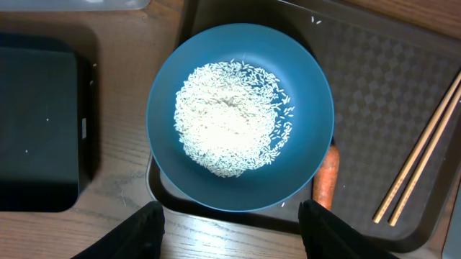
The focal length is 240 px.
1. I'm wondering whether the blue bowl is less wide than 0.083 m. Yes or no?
No.
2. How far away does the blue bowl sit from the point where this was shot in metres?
~0.27 m.
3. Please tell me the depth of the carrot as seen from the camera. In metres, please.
~0.29 m.
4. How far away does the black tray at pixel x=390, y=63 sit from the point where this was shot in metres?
~0.31 m.
